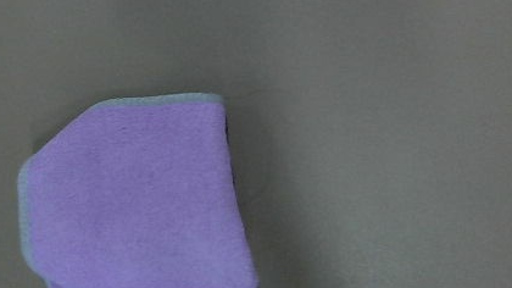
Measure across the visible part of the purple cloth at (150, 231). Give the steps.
True size: about 13.2 cm
Endpoints: (26, 256), (238, 214)
Apparent size = sqrt((238 - 26)^2 + (256 - 214)^2) = 216 px
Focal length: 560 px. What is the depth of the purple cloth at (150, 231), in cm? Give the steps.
Depth = focal length * true size / apparent size = 560 * 13.2 / 216 = 34.2 cm
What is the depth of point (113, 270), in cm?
33.8
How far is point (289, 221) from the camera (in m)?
0.351
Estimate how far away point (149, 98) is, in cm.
35.2
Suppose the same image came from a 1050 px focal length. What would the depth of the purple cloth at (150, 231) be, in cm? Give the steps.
Depth = focal length * true size / apparent size = 1050 * 13.2 / 216 = 64.2 cm
